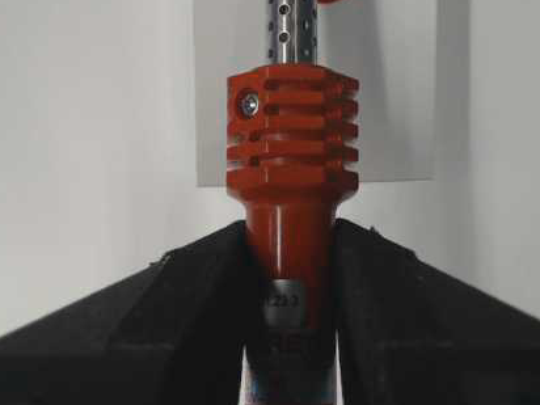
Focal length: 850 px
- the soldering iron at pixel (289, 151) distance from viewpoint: 0.145 m.
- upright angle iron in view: No.
